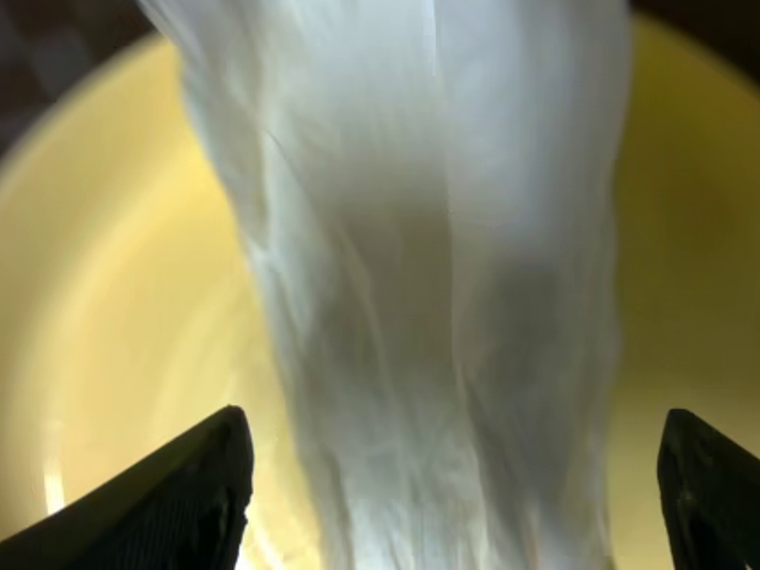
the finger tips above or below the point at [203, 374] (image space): below
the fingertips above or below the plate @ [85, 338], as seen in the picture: below
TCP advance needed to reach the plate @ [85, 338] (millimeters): 25
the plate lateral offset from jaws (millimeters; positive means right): -73
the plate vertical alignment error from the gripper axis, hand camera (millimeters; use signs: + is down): -6
